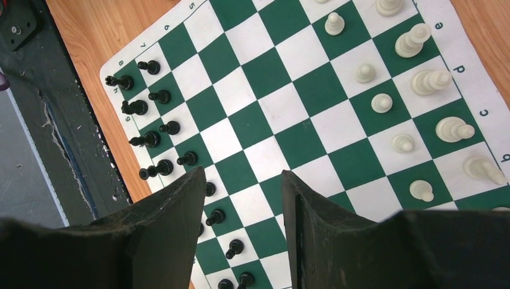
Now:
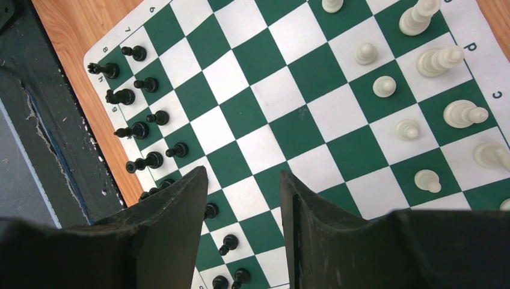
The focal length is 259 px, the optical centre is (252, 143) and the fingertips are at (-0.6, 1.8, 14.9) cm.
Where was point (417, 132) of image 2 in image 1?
[411, 145]
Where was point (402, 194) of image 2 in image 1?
[398, 203]
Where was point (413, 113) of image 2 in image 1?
[408, 128]
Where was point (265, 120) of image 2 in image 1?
[271, 131]
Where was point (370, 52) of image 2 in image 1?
[369, 71]
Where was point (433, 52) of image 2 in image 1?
[426, 73]
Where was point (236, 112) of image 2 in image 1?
[243, 123]
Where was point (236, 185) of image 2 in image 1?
[242, 192]
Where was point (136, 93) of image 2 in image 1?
[149, 104]
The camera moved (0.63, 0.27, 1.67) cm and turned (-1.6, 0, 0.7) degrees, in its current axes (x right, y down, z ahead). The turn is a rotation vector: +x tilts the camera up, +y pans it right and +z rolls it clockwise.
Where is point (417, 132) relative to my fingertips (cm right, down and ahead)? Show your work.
In image 1: (411, 145)
Lens distortion: small
Without the rotation = (411, 145) rotated by (1.6, 0, -0.7) degrees = (411, 136)
Disparity in x = 411 − 417 = -6 px, too small to triangulate
Depth ≈ 19.0 cm
Right of the camera = (x − centre x) × depth ÷ focal length = (417 − 252) × 19.0 ÷ 259 = 12.1 cm
Down from the camera = (y − centre y) × depth ÷ focal length = (132 − 143) × 19.0 ÷ 259 = -0.8 cm
From the fingertips = (right, down, depth) − fingertips = (12.1, -0.8, 19.0) − (-0.6, 1.8, 14.9) = (12.7, -2.6, 4.1) cm
Would the fingertips close on that exact spot? no
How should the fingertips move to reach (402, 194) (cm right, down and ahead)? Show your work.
In image 1: (398, 203)
Lens distortion: small
Without the rotation = (398, 203) rotated by (1.6, 0, -0.7) degrees = (398, 194)
Disparity in x = 398 − 402 = -4 px, too small to triangulate
Depth ≈ 20.5 cm
Right of the camera = (x − centre x) × depth ÷ focal length = (402 − 252) × 20.5 ÷ 259 = 11.9 cm
Down from the camera = (y − centre y) × depth ÷ focal length = (194 − 143) × 20.5 ÷ 259 = 4.0 cm
From the fingertips = (right, down, depth) − fingertips = (11.9, 4.0, 20.5) − (-0.6, 1.8, 14.9) = (12.5, 2.2, 5.6) cm
Would the fingertips close on that exact spot? no
